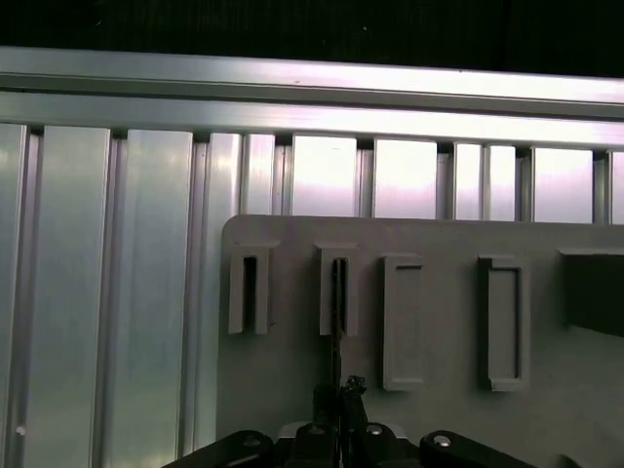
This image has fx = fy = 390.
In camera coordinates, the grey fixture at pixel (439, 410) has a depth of 0.178 meters.
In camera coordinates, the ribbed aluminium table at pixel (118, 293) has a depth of 0.181 meters.
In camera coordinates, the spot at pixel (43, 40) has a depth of 1.005 meters.
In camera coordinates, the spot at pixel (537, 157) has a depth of 0.190 meters.
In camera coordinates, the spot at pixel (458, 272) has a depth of 0.180 meters.
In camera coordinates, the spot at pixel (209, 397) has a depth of 0.180 meters.
